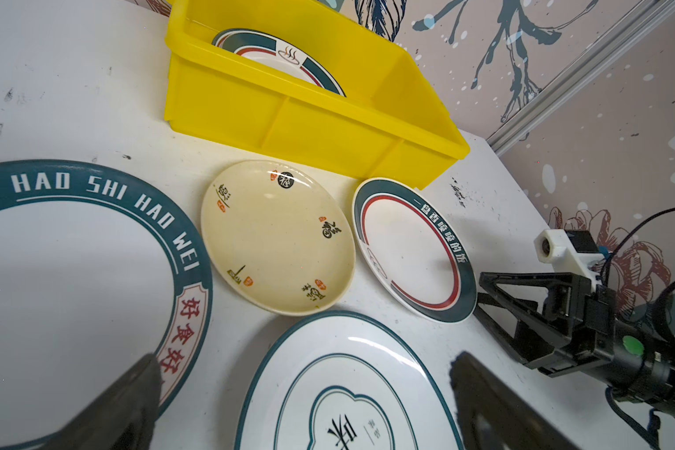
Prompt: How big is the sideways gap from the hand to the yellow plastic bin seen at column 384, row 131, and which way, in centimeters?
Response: right: 9.3 centimeters

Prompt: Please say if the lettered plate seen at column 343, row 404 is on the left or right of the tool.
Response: right

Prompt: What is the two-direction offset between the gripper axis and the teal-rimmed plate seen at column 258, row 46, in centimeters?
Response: left: 6.1 centimeters and up: 7.7 centimeters

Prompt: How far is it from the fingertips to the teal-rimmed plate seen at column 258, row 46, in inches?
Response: 16.7 inches

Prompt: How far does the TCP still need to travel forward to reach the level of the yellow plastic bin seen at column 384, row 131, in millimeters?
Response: 266 millimeters

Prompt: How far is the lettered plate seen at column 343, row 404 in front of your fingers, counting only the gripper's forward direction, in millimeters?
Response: 70 millimeters

